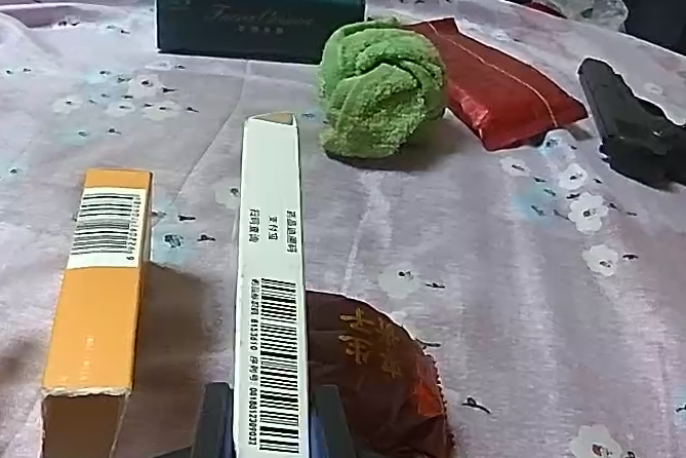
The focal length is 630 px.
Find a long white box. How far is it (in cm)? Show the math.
Location: (270, 340)
Opposite edges: (232, 384), (310, 384)
Span in pixels = 310 - 232 = 78 px
Real span ≈ 1.4 cm
Depth = focal length × real span / span in pixels = 630 × 1.4 / 78 = 11.3 cm
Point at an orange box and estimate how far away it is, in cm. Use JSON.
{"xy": [97, 320], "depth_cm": 16.9}
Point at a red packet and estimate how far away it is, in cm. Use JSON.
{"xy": [497, 89], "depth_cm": 37.5}
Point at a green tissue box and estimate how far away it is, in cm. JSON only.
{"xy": [258, 11], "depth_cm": 40.9}
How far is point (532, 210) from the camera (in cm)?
30.2
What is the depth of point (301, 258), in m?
0.13
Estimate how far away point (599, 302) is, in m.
0.25
